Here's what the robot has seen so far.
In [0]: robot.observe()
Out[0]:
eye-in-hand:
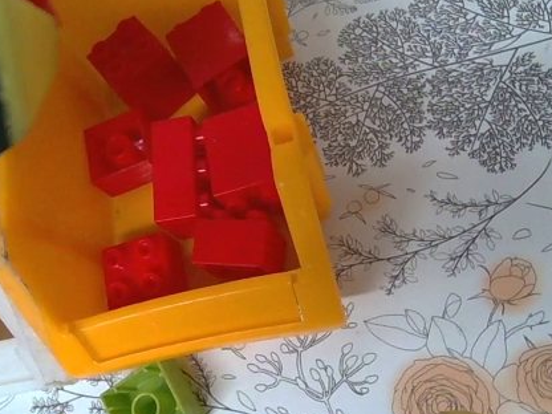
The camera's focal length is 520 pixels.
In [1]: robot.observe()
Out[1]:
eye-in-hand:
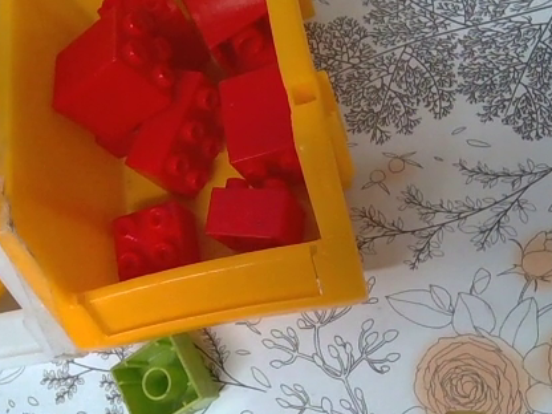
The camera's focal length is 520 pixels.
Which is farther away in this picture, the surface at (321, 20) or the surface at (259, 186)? The surface at (321, 20), it's more distant.
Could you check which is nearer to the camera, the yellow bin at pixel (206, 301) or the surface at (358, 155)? It's the yellow bin at pixel (206, 301).
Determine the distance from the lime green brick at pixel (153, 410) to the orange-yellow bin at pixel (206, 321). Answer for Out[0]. Around 2.2 inches, point to point.
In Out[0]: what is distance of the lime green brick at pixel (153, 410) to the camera 8.6 inches or so.
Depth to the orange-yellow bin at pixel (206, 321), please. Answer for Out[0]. The orange-yellow bin at pixel (206, 321) sits about 7.8 inches away.
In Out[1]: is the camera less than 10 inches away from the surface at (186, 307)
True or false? True
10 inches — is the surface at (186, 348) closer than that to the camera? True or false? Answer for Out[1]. True
